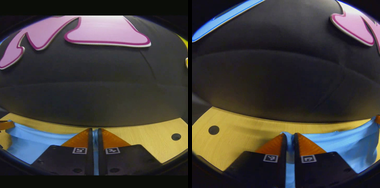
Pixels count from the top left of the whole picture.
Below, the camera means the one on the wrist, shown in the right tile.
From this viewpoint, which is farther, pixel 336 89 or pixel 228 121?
pixel 228 121

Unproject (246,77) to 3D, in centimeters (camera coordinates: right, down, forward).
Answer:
(-7.9, -3.8, 15.3)

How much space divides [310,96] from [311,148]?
0.426 ft

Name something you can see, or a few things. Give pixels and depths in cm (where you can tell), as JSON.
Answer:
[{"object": "wooden table", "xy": [240, 136], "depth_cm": 20.8}, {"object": "black cloth wall", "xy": [287, 83], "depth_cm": 16.3}, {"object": "light blue polo shirt", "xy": [344, 144]}]

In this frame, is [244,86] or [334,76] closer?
[334,76]

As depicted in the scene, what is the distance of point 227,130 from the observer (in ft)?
0.70

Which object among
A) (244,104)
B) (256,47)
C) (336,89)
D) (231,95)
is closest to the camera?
(256,47)

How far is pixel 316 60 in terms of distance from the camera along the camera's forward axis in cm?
12.1

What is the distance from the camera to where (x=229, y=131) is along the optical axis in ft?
0.70

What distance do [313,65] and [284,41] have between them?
64mm

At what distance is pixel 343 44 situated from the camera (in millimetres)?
91

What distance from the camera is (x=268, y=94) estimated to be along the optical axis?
0.19 meters

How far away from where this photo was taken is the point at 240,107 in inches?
9.64

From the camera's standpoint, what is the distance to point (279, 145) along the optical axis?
0.09m

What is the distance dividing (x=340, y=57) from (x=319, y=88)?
83 mm

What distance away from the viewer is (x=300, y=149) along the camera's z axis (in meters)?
0.08

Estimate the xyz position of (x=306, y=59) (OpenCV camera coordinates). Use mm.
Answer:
(31, -63, 122)

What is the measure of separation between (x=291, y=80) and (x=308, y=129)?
0.22m
